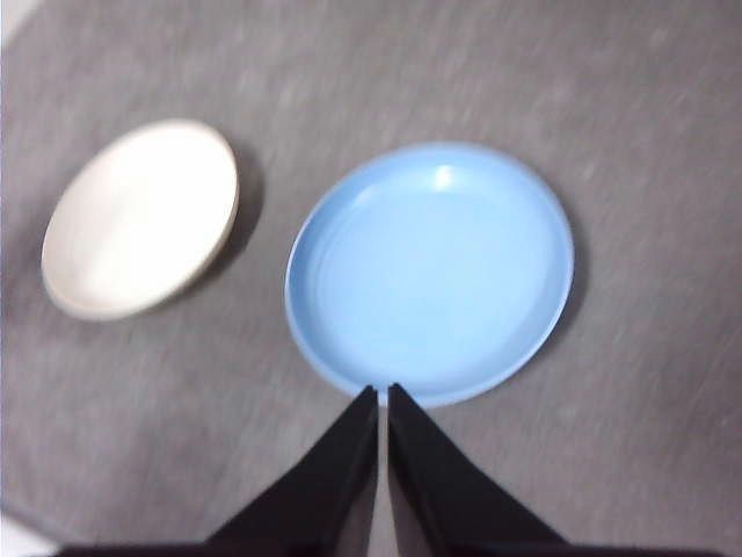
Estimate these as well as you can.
Where would the white plate at (x=143, y=219) land, top or bottom, once the image is given a quarter-turn counterclockwise?
bottom
Which side of the image has the white plate at (x=143, y=219) in it, right or left?
left
